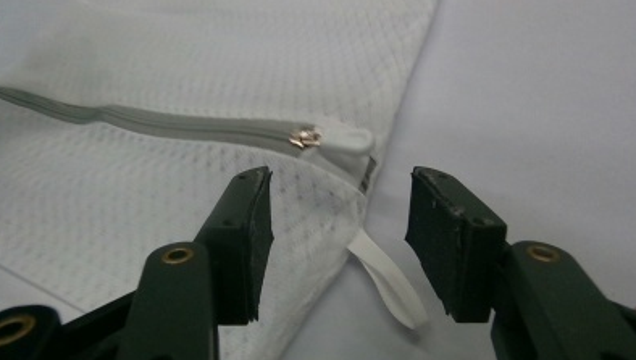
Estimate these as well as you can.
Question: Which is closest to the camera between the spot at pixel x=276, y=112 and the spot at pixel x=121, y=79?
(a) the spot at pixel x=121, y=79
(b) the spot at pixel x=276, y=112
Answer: b

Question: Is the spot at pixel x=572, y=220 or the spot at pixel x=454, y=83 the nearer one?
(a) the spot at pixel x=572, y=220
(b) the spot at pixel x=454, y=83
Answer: a

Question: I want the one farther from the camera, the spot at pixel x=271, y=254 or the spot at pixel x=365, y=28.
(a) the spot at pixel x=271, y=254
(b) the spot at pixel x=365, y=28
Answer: b

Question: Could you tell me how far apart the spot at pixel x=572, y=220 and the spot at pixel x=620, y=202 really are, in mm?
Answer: 17mm

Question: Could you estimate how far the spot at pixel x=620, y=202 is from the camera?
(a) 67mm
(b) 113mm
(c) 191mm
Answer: b

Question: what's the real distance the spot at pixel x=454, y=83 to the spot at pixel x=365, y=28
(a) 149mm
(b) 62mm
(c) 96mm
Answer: b

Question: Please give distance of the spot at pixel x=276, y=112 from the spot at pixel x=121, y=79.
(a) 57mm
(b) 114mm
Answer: b

